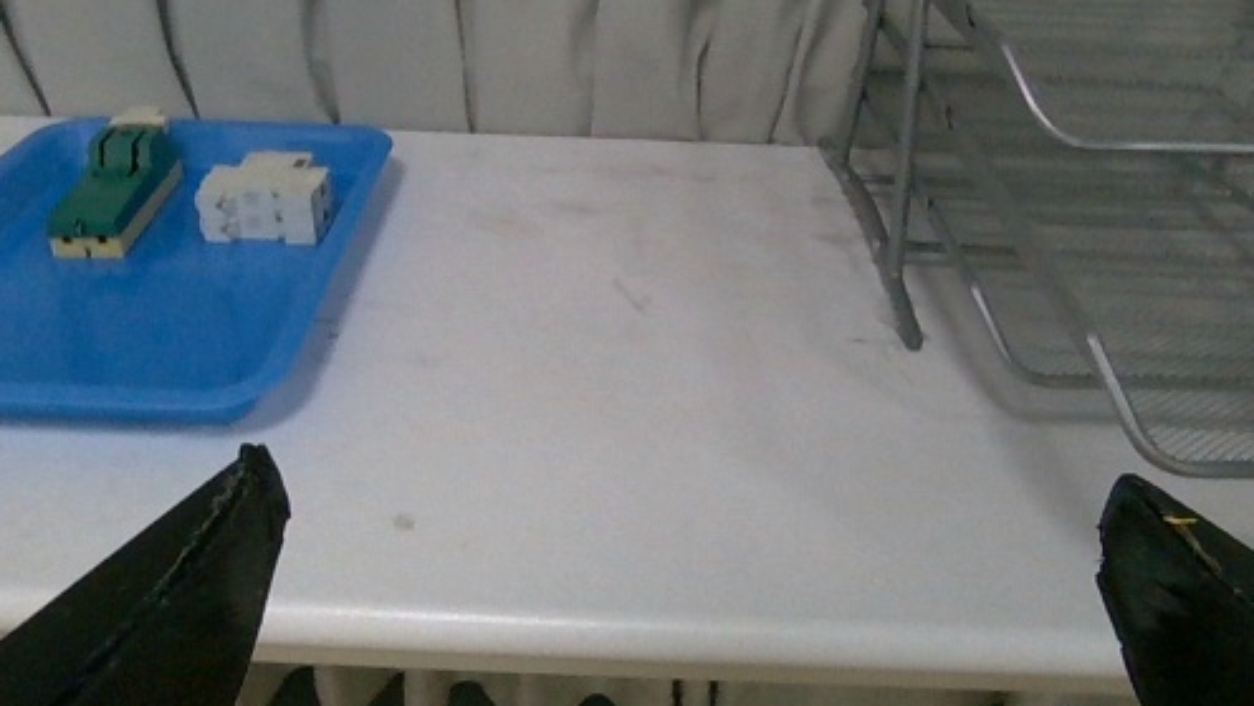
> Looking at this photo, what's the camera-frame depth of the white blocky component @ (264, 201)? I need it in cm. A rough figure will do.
65 cm.
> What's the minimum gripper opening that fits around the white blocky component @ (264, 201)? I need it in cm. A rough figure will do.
9 cm.
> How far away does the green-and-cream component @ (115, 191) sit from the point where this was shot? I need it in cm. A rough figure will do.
66 cm.
